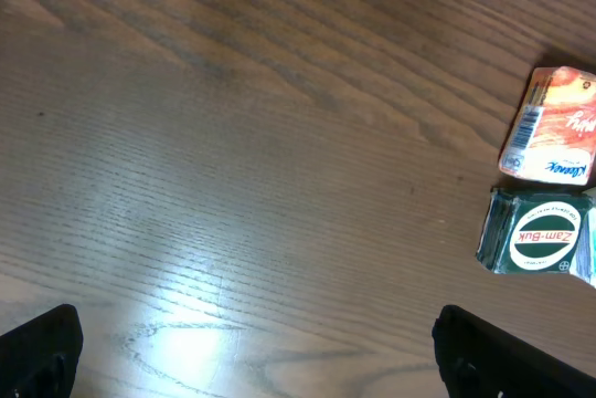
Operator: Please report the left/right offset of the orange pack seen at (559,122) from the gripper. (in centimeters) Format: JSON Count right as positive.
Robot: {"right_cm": 20.1}
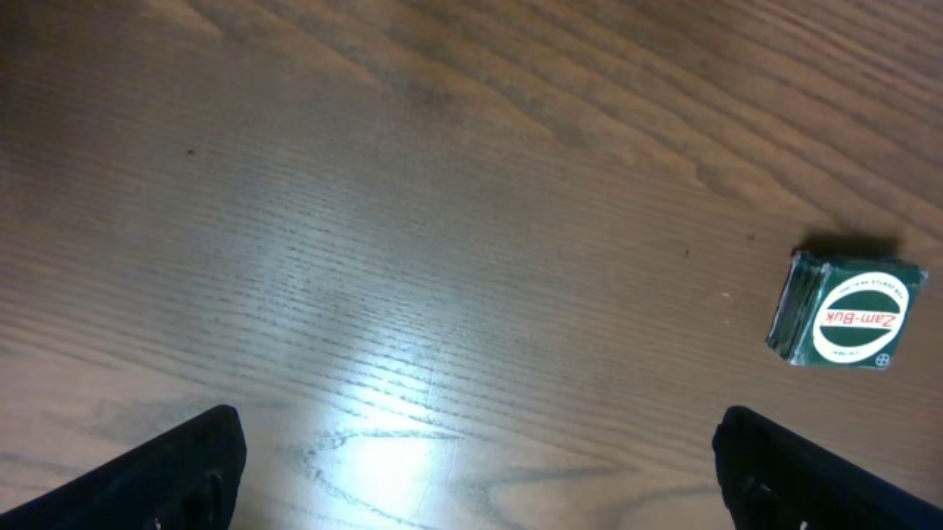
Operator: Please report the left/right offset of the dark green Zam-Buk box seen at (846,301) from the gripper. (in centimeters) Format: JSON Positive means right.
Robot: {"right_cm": 20.3}
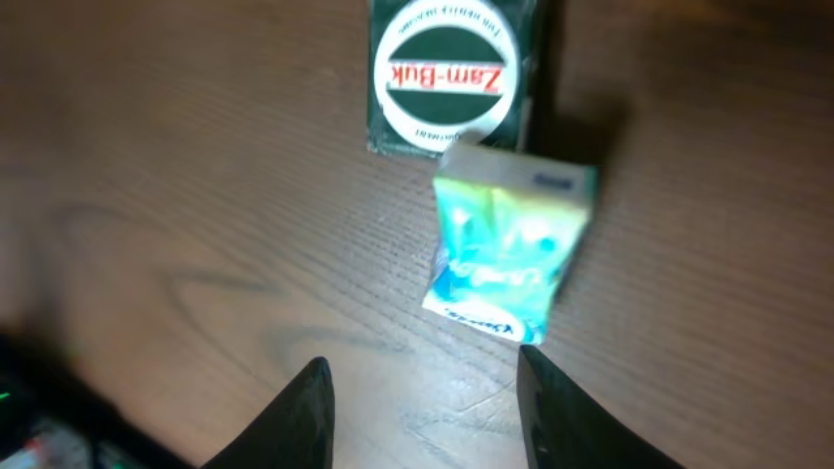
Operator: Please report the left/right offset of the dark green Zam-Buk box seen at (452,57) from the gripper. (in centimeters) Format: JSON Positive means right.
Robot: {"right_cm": 1.4}
